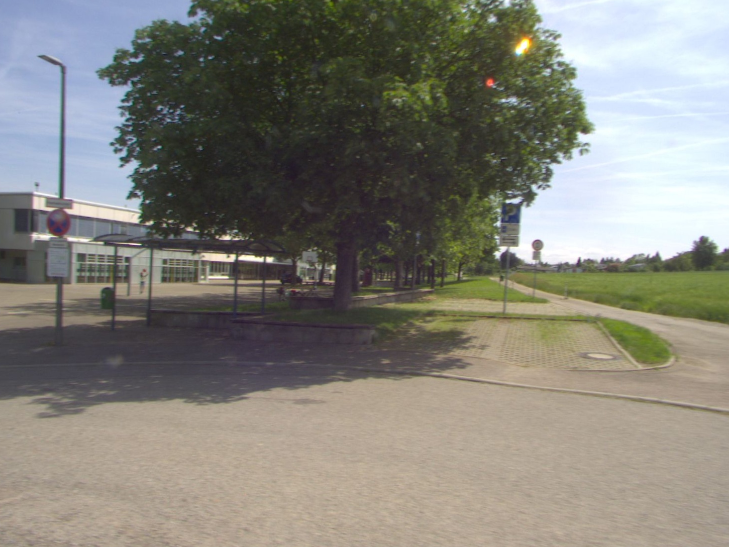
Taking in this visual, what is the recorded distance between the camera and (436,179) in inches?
451

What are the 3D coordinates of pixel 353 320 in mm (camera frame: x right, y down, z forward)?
(-278, 1150, 12412)

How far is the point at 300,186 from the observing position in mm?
9920

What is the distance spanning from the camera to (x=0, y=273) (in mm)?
49353

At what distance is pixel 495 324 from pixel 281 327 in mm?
6020

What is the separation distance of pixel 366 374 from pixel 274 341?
4.00 m

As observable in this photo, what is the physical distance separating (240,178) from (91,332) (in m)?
6.14

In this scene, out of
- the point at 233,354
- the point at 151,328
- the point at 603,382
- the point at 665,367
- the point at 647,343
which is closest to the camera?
the point at 603,382

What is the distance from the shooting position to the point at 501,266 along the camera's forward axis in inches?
1758

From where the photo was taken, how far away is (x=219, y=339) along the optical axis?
11921 millimetres

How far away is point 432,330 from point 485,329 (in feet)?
5.01

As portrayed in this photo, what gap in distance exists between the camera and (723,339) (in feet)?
40.2

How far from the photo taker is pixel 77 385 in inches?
287

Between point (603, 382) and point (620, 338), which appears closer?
point (603, 382)

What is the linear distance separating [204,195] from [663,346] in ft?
34.1

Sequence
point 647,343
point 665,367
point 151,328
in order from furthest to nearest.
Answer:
point 151,328 > point 647,343 > point 665,367

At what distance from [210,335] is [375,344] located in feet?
15.6

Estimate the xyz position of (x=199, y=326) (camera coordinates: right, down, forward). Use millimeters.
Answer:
(-5139, 1574, 15082)

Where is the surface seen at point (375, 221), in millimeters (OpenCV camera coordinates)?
(262, -1130, 11076)

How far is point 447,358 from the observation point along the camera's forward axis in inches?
367

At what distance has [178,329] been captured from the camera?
47.0ft

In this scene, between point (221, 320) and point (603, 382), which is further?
point (221, 320)
